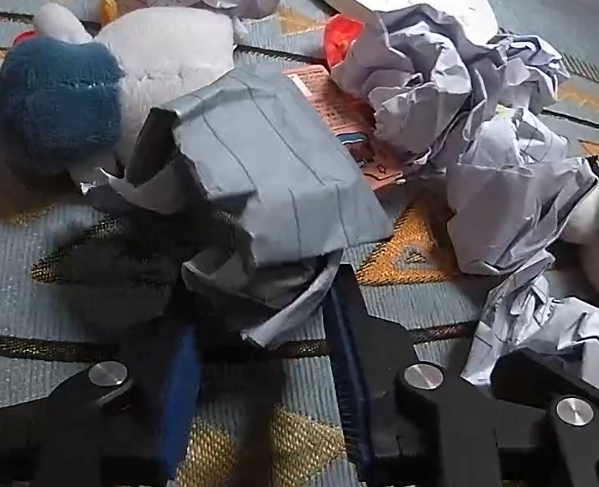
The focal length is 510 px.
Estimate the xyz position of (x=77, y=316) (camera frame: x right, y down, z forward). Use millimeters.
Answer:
(-57, 21, 123)

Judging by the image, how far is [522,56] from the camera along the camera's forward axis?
226mm

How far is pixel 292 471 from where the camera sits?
0.127 meters

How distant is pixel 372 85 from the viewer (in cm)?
16.6

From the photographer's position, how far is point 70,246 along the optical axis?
0.132 metres

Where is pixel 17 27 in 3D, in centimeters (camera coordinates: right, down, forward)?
(-10.8, -7.8, 15.8)

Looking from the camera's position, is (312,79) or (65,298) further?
(312,79)

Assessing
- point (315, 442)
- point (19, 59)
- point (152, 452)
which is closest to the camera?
point (152, 452)

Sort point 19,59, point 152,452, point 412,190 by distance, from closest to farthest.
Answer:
point 152,452 → point 19,59 → point 412,190

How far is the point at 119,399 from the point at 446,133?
134 mm

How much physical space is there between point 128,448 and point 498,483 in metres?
0.053

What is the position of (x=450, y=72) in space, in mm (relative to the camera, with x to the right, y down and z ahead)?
(49, -52, 149)

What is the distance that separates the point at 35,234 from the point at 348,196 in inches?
3.39

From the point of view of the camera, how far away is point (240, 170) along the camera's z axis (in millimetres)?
101

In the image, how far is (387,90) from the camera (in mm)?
155

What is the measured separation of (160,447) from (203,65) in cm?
10.3

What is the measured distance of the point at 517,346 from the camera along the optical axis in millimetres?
152

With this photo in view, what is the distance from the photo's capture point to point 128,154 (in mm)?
129

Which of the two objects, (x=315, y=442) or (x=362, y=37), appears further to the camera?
(x=362, y=37)

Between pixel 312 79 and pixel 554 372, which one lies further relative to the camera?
pixel 312 79

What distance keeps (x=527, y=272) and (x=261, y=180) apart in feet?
0.330

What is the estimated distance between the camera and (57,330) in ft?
0.391

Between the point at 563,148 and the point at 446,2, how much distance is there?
0.154m
